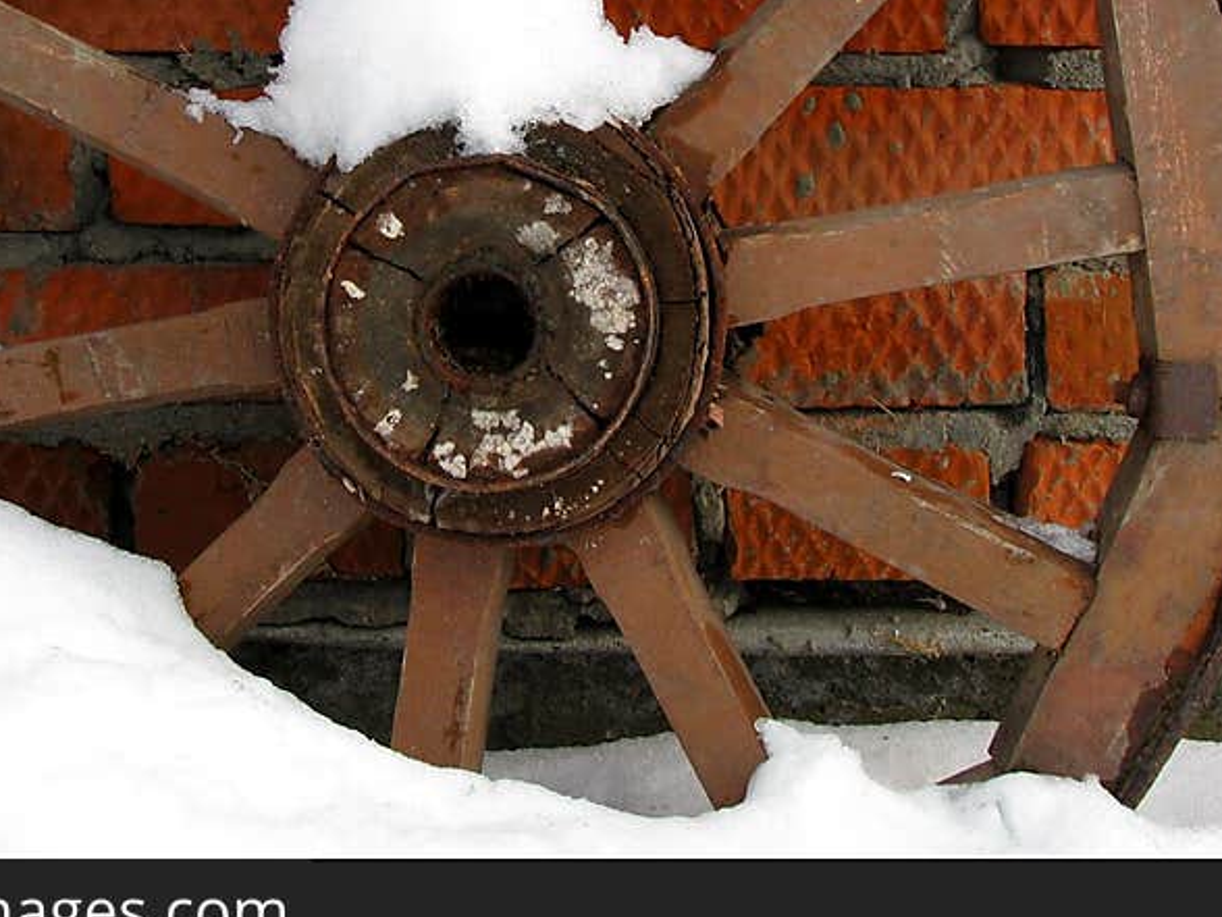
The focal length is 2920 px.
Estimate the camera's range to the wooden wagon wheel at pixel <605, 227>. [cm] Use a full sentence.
The range from the camera to the wooden wagon wheel at pixel <605, 227> is 115.0 centimetres.
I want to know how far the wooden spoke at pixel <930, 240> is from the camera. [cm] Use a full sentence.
In camera coordinates, the wooden spoke at pixel <930, 240> has a depth of 117.2 centimetres.
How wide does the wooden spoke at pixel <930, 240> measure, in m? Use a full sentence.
For the wooden spoke at pixel <930, 240>, the width is 0.032 metres.
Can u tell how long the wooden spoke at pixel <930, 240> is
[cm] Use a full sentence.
The longest side of the wooden spoke at pixel <930, 240> is approximately 16.6 centimetres.
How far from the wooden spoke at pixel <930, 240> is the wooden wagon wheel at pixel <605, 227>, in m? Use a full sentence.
From the wooden wagon wheel at pixel <605, 227> to the wooden spoke at pixel <930, 240> it is 0.133 metres.
